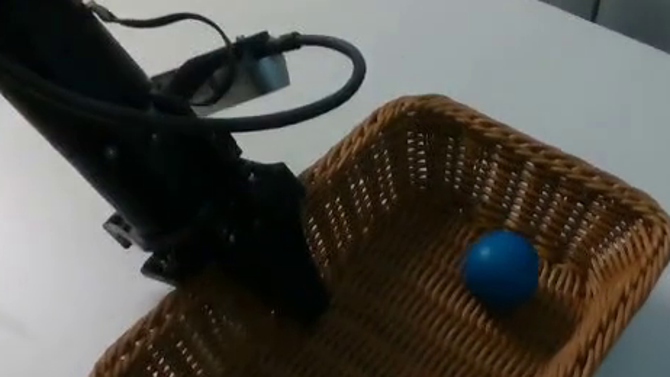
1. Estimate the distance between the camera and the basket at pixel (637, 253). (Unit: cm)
The distance from the camera to the basket at pixel (637, 253) is 49.9 cm.
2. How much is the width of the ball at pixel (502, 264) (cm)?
In reality, the ball at pixel (502, 264) is 4.5 cm wide.
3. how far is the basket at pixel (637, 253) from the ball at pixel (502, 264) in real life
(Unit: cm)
Going straight from the ball at pixel (502, 264) to the basket at pixel (637, 253) covers 7.5 cm.
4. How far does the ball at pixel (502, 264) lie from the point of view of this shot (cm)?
From where the picture was taken, the ball at pixel (502, 264) is about 50.4 cm away.
